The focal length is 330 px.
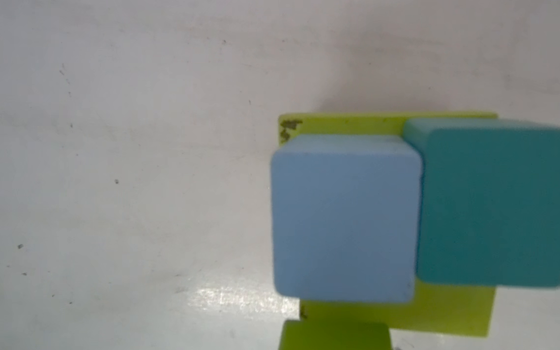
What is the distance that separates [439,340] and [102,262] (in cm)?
16.5

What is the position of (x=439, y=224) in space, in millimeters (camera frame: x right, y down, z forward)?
(31, 9, 60)

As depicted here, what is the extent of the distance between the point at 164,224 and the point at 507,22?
162 mm

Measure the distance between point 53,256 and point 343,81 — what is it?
0.159m

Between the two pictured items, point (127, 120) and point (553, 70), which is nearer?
point (553, 70)

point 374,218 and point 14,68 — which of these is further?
point 14,68

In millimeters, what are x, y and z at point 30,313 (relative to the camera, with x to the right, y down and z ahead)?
(-125, 67, 189)

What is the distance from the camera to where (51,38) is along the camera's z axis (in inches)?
6.01

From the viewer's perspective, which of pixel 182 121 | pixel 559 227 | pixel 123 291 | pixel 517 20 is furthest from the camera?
pixel 123 291

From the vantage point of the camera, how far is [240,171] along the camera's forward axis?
14.7 centimetres

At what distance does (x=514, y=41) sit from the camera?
0.370 ft

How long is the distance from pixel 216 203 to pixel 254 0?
0.261ft

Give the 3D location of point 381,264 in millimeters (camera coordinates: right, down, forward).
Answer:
(21, 17, 64)

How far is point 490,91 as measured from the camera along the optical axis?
4.64 inches

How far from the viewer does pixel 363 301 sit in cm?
6.7

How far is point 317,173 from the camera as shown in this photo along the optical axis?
0.063 meters

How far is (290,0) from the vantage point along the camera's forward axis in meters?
0.128

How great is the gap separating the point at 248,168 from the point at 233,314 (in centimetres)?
6.9

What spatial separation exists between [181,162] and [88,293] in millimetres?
83

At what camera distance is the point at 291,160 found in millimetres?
64

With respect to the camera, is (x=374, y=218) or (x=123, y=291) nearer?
(x=374, y=218)

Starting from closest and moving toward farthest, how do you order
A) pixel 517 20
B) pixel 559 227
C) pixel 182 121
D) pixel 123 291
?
1. pixel 559 227
2. pixel 517 20
3. pixel 182 121
4. pixel 123 291

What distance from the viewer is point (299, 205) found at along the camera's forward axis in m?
0.065
